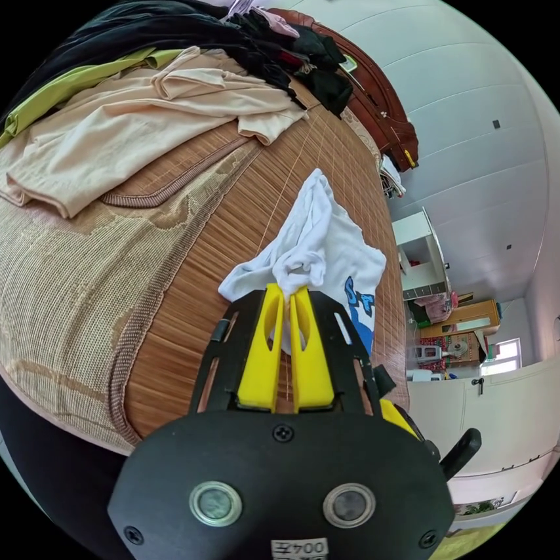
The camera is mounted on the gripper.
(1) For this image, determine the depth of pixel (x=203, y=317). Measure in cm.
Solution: 22.9
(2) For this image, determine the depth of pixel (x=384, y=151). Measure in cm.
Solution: 214.7
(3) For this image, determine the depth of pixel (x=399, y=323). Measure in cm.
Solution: 83.9
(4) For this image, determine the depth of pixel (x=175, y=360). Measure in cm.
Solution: 18.5
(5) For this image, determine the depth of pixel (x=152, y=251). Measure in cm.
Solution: 20.5
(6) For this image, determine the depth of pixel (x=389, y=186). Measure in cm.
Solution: 232.2
